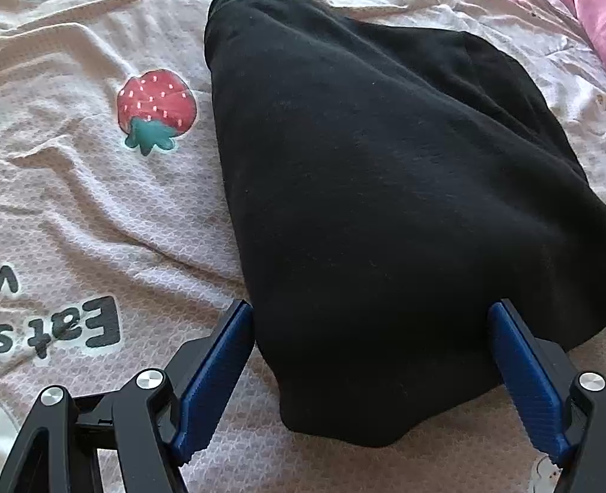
Operator: How far do you reckon the spot at pixel (385, 346) is from the spot at pixel (223, 305)? Measure in centimetres. Answer in JSON.
Robot: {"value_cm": 8.0}
Operator: Could you estimate how far the spot at pixel (463, 210) is from the camera? Measure in centimetres. Answer in JSON.
Robot: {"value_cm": 12.1}
Operator: Between the spot at pixel (489, 403) and the spot at pixel (163, 454), how far is it? Measure in centimetres. Answer in JSON.
Robot: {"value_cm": 14.7}
